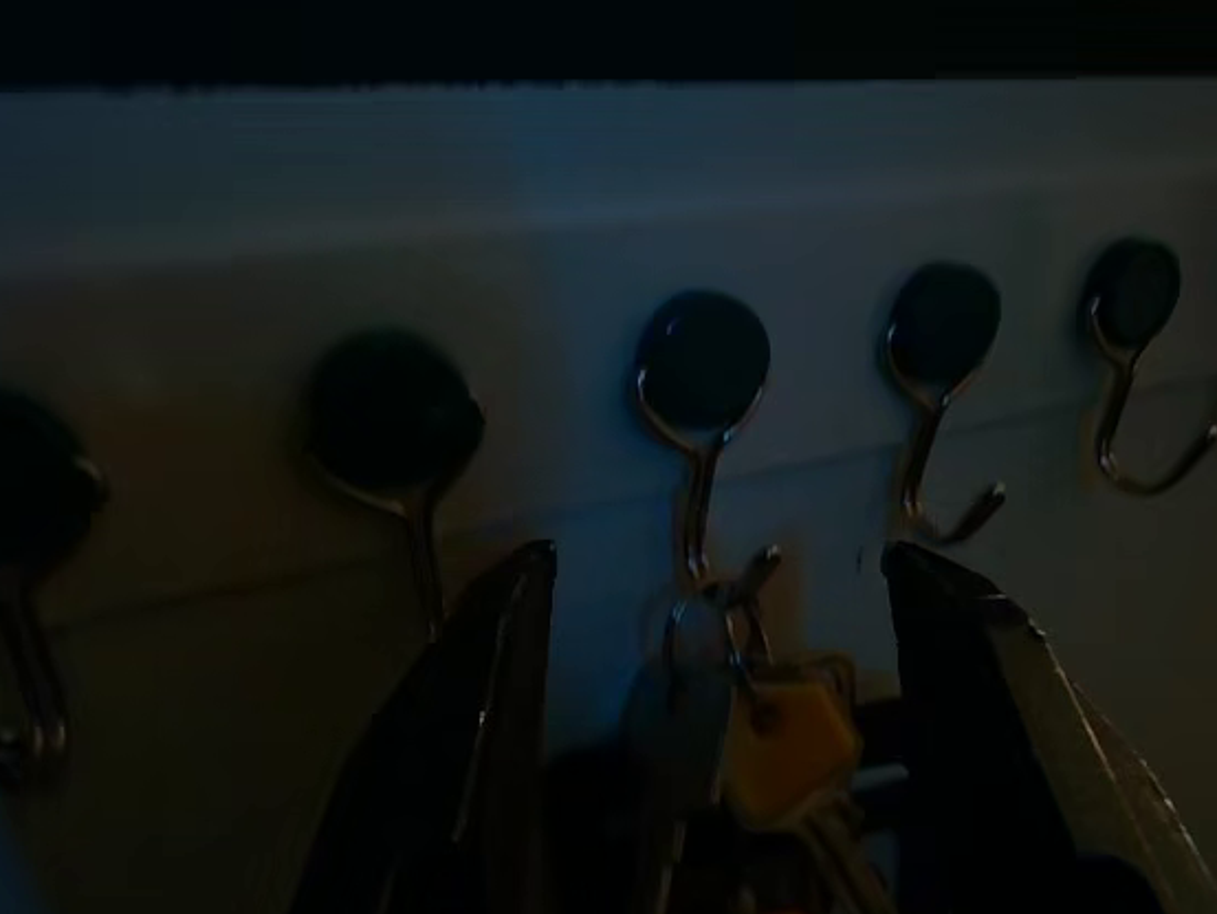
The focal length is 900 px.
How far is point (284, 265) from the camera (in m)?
0.102
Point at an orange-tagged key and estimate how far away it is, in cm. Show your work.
Pixel: (793, 747)
Edge pixels: (792, 683), (792, 820)
Apparent size = 820 - 683 = 137 px
Actual size: about 1.9 cm
Distance = focal length * actual size / apparent size = 900 * 1.9 / 137 = 12.5 cm
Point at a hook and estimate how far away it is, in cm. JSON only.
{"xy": [1134, 278], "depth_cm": 15.6}
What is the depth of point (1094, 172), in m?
0.151
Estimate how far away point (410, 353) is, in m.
0.106
